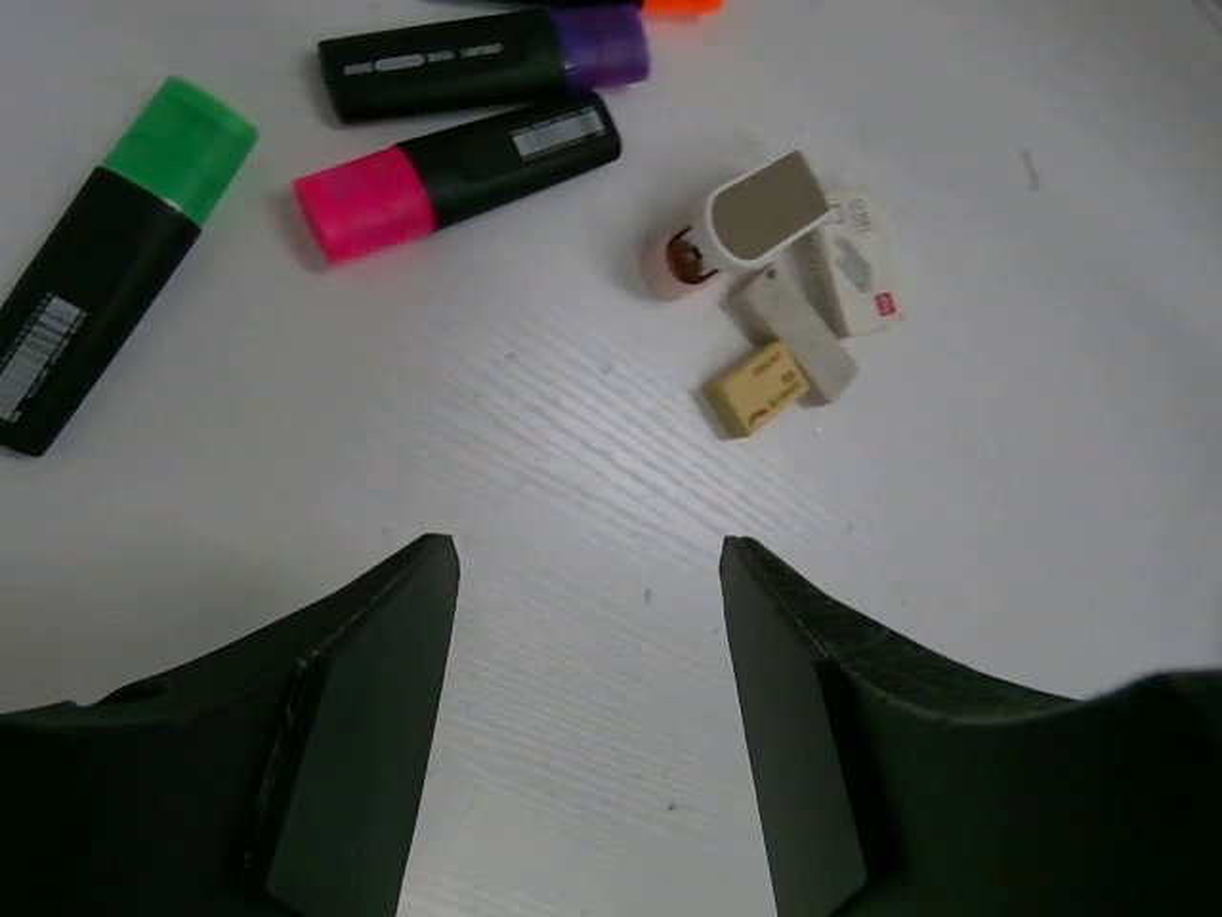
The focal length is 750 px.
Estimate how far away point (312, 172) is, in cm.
22.0
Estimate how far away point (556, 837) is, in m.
0.240
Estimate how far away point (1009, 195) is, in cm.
33.5
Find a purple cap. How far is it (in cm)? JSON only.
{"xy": [604, 42], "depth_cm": 24.1}
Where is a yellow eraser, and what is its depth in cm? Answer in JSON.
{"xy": [766, 383], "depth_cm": 26.4}
